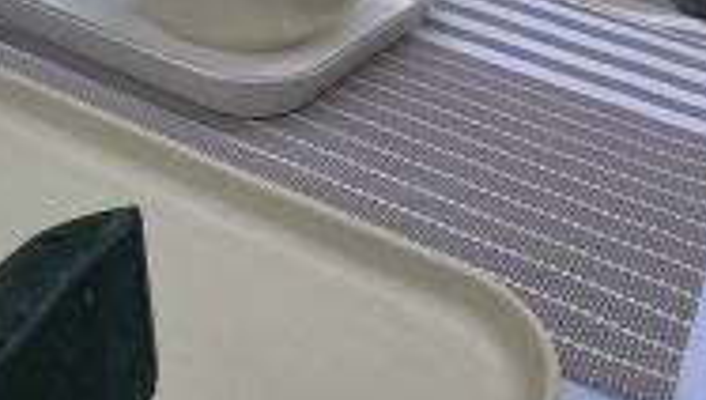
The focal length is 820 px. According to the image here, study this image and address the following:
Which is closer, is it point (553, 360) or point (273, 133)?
point (553, 360)

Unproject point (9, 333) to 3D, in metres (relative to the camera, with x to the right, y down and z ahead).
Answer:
(-0.028, 0.011, 0.070)

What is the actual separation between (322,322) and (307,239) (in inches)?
1.10

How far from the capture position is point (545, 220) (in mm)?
250

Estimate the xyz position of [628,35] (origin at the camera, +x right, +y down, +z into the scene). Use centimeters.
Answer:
(12.9, -7.7, 37.4)

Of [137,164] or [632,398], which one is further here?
[137,164]

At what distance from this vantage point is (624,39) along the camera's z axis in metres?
0.37

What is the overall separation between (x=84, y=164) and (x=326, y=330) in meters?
0.09

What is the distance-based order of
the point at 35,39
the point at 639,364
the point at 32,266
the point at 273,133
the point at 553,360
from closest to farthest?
the point at 32,266
the point at 553,360
the point at 639,364
the point at 273,133
the point at 35,39

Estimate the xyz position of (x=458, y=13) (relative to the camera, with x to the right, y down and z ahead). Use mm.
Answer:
(49, -85, 373)

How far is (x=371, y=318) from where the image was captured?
0.20 m

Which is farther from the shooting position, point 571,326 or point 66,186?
point 66,186

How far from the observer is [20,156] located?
0.24m

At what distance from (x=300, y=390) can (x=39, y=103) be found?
0.13 meters

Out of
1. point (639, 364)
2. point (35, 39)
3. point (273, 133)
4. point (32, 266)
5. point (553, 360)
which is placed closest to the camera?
point (32, 266)

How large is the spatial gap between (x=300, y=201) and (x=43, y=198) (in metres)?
0.07

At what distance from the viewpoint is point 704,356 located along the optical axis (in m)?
0.21

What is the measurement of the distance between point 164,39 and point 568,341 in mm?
189

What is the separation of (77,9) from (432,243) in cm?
17.9

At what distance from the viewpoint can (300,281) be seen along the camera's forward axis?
8.42 inches

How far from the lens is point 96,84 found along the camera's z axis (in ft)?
0.94

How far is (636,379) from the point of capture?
199 millimetres

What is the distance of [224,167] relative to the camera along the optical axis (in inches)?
9.07
